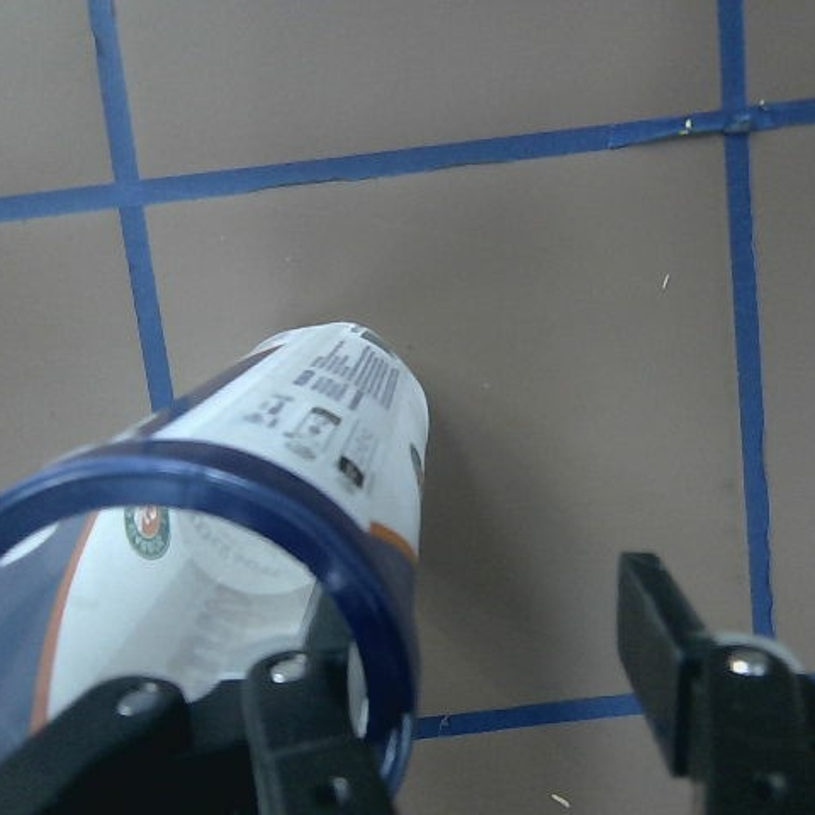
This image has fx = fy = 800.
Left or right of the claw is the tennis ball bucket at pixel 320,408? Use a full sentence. Measured against the claw, the tennis ball bucket at pixel 320,408 lies left.
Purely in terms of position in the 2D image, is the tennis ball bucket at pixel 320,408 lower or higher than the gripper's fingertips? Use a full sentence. In the 2D image, the tennis ball bucket at pixel 320,408 appears higher than the gripper's fingertips.
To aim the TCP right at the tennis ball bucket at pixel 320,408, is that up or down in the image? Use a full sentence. To be aimed dead at the tennis ball bucket at pixel 320,408, I should move in my camera view up.
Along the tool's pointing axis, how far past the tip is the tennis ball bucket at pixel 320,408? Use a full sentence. The approach-axis offset between the TCP and the tennis ball bucket at pixel 320,408 is 1.3 cm.
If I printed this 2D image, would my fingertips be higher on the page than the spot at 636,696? Yes.
